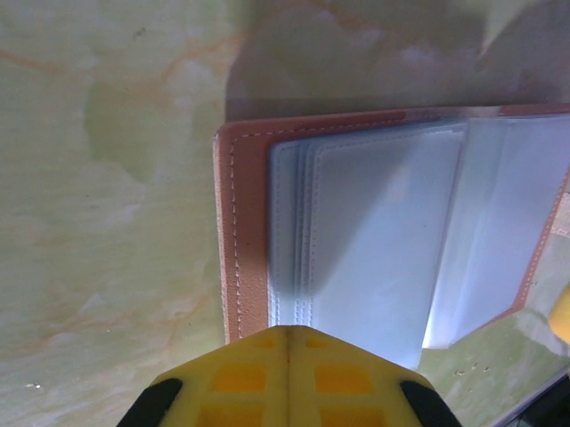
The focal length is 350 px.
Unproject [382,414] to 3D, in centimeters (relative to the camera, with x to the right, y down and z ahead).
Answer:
(1.6, 3.3, 5.7)

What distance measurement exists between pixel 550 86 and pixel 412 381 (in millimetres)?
143

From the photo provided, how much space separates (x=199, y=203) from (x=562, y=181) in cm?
14.5

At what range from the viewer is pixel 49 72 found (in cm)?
6.1

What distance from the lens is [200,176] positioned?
0.269ft

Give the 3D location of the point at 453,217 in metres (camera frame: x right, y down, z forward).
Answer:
(0.057, 0.001, 0.118)

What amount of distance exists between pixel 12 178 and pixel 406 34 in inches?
3.95

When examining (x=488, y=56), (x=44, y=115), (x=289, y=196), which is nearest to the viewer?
(x=44, y=115)

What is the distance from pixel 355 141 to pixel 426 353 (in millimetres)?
134

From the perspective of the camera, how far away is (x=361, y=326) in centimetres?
11.3

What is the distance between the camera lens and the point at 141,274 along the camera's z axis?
8.3 centimetres

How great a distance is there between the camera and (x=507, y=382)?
0.257 metres

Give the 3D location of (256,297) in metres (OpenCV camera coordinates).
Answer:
(-0.008, 0.023, 0.095)

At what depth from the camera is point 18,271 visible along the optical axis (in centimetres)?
7.0

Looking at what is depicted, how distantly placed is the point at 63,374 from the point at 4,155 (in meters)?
0.053

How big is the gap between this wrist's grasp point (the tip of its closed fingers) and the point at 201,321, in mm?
24

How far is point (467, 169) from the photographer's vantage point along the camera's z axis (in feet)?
0.367

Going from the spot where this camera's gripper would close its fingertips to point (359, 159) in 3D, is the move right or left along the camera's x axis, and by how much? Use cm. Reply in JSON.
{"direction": "right", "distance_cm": 1.8}

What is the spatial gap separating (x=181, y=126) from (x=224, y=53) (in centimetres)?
1.8

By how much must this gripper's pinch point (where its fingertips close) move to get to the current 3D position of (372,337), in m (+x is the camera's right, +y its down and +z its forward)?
(0.029, 0.012, 0.023)

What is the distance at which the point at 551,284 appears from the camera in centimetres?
22.6

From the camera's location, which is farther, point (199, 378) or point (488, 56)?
point (488, 56)

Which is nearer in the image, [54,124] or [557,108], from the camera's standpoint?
[54,124]

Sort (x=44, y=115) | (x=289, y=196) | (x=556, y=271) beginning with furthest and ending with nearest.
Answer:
(x=556, y=271), (x=289, y=196), (x=44, y=115)

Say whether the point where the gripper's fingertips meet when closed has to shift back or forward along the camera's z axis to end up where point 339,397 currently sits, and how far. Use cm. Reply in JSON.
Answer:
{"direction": "back", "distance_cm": 3.6}

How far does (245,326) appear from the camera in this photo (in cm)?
9.7

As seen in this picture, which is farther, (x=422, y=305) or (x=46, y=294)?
(x=422, y=305)
